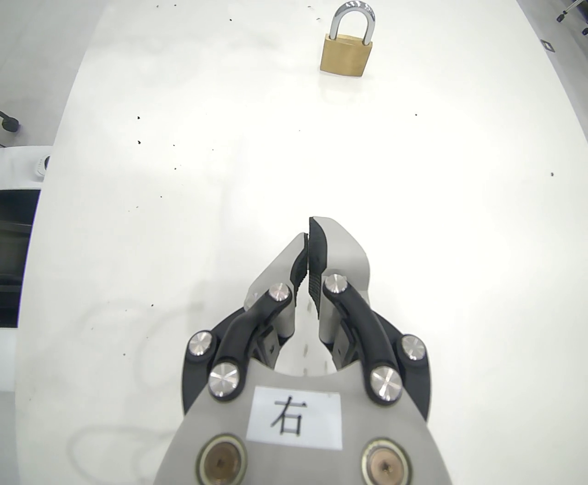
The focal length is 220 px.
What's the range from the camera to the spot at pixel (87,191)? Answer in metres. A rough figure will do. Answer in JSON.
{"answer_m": 0.18}
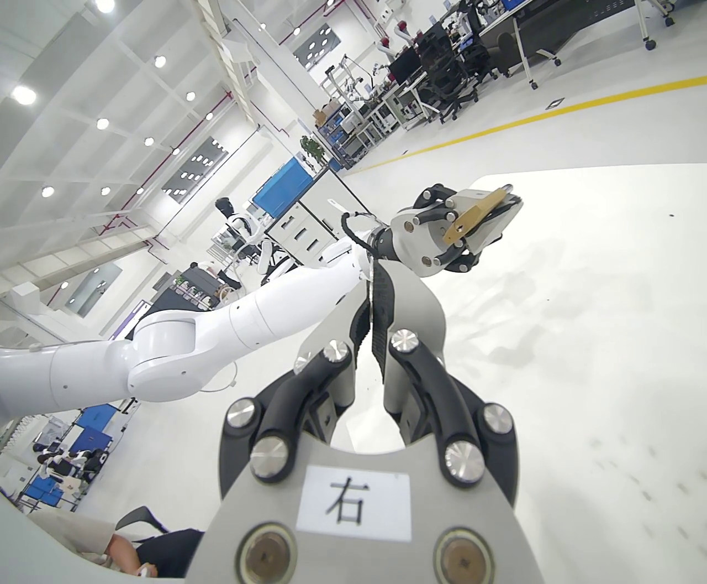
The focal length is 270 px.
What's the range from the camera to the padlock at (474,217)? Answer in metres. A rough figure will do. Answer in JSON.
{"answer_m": 0.19}
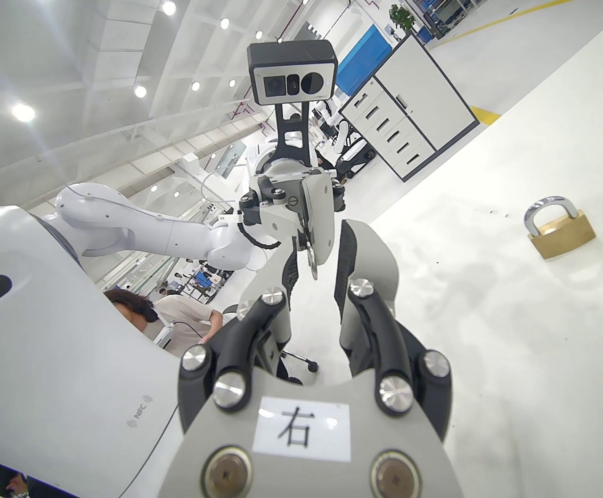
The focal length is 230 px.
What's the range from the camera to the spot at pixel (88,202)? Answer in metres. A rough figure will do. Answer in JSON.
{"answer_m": 0.41}
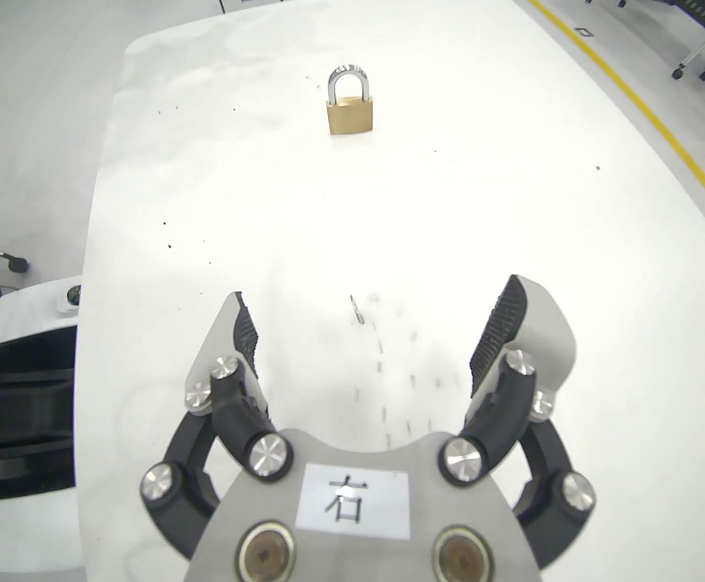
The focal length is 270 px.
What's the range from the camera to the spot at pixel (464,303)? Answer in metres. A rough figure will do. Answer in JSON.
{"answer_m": 0.20}
